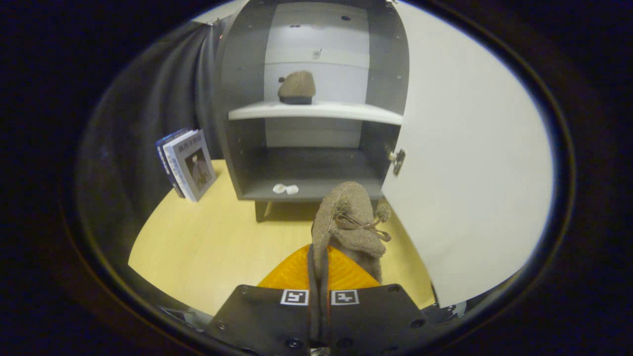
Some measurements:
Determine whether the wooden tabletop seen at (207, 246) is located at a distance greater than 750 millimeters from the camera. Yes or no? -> no
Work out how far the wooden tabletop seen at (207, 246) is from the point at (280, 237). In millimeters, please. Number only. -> 210
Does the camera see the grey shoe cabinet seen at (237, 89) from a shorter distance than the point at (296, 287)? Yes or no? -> no
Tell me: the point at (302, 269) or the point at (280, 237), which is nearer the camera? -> point at (302, 269)
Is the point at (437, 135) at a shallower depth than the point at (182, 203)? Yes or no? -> yes
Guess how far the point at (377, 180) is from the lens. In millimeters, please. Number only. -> 424
